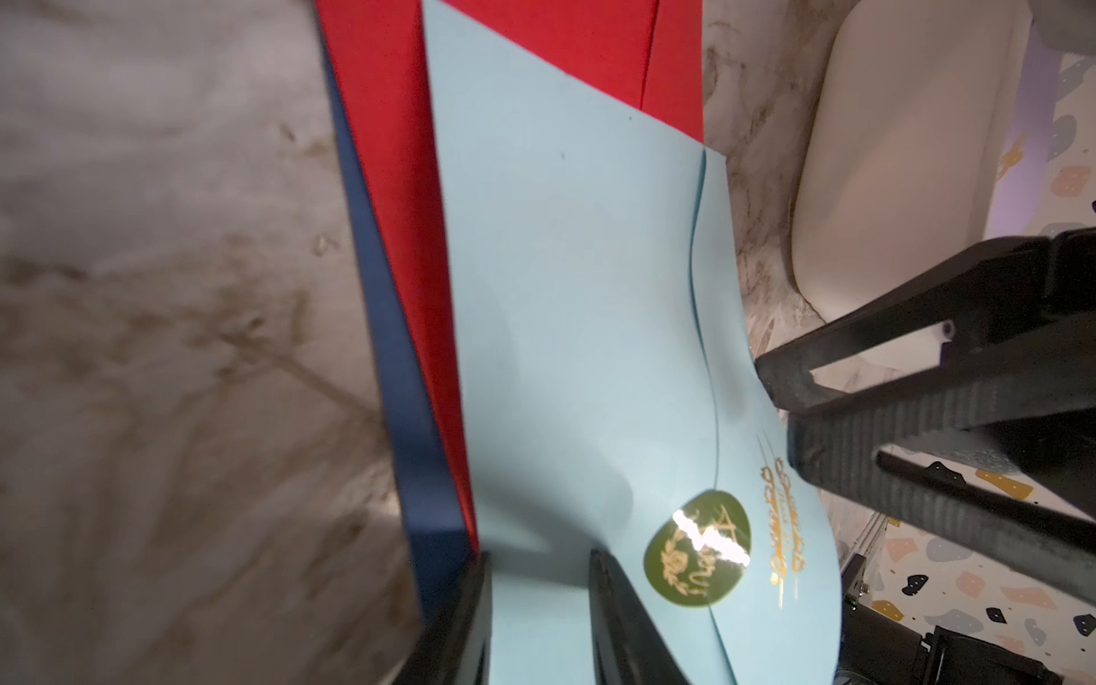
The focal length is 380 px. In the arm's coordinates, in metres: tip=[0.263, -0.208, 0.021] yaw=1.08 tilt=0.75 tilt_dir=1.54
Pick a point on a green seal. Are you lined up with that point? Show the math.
Green seal: pixel (698, 550)
Going straight down, the gripper lands at: (541, 571)
Error right in the picture ≈ 0.028 m
Error up in the picture ≈ 0.006 m
Picture right, in the arm's axes = (cos(yaw), sin(yaw)) = (cos(1.08), sin(1.08)) = (0.471, 0.882)
Picture up, in the arm's axes = (-sin(yaw), cos(yaw)) = (-0.882, 0.471)
Move = error right * picture right + error up * picture up = 0.028 * (0.471, 0.882) + 0.006 * (-0.882, 0.471) = (0.008, 0.028) m
New position = tip + move = (0.263, -0.208) + (0.008, 0.028) = (0.271, -0.180) m
Distance to move = sqrt(0.008^2 + 0.028^2) = 0.029 m
Lined up (within 0.02 m)? 0.029 >= 0.02, so no
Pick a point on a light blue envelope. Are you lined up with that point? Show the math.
Light blue envelope: pixel (576, 203)
Going straight down, the gripper lands at: (541, 571)
Error right in the picture ≈ 0.010 m
Error up in the picture ≈ 0.083 m
Picture right, in the arm's axes = (cos(yaw), sin(yaw)) = (cos(1.08), sin(1.08)) = (0.471, 0.882)
Picture up, in the arm's axes = (-sin(yaw), cos(yaw)) = (-0.882, 0.471)
Move = error right * picture right + error up * picture up = 0.010 * (0.471, 0.882) + 0.083 * (-0.882, 0.471) = (-0.068, 0.048) m
New position = tip + move = (0.263, -0.208) + (-0.068, 0.048) = (0.195, -0.160) m
Distance to move = sqrt((-0.068)^2 + 0.048^2) = 0.083 m
Lined up (within 0.02 m)? 0.083 >= 0.02, so no
